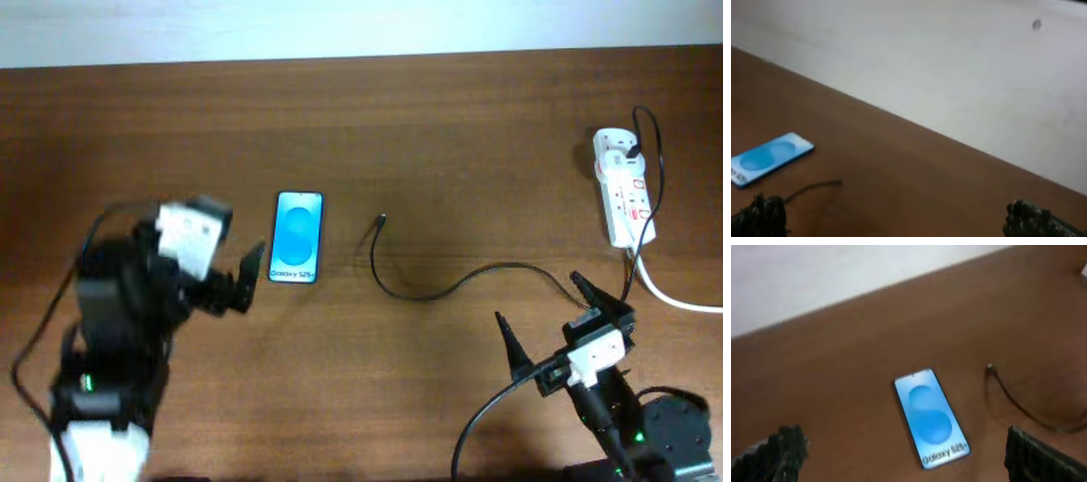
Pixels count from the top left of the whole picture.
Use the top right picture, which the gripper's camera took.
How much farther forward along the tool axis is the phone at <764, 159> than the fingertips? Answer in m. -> 0.293 m
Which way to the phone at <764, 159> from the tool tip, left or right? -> left
